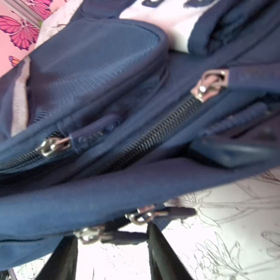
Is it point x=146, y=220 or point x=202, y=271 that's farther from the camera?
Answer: point x=202, y=271
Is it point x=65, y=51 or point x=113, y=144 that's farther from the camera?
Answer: point x=65, y=51
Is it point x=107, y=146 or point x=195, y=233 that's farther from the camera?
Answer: point x=195, y=233
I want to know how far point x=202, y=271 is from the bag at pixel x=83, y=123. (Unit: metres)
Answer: 0.160 m
